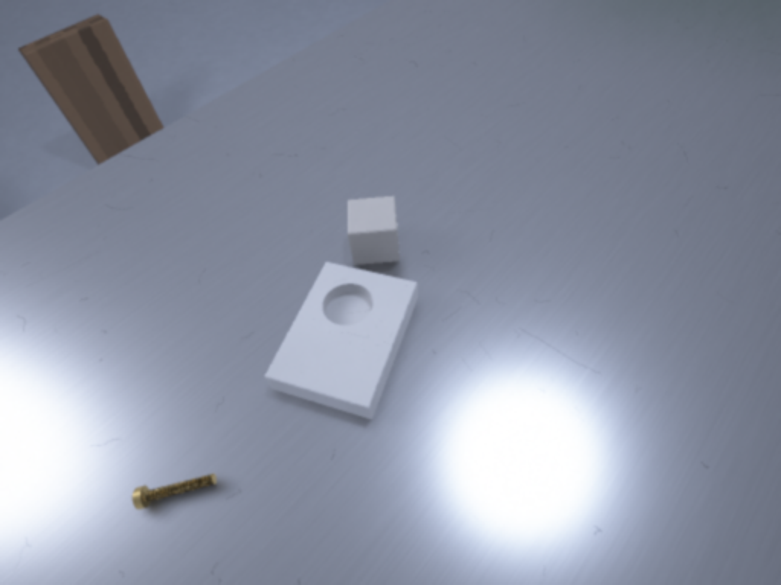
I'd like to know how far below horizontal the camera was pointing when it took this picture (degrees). 53
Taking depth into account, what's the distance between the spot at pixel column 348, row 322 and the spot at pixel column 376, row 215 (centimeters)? 6.3
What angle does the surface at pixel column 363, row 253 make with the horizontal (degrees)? 90
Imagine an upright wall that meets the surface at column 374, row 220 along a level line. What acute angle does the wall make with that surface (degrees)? 90
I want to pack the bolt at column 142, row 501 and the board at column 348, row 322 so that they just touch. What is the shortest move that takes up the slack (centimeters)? 4.6
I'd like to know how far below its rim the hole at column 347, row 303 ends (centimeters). 0.8
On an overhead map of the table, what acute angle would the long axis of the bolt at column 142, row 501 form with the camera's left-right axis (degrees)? 13
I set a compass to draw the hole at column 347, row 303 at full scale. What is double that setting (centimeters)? 2.7
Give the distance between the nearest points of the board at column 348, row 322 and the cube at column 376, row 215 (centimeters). 1.1
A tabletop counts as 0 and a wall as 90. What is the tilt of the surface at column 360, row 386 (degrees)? 0
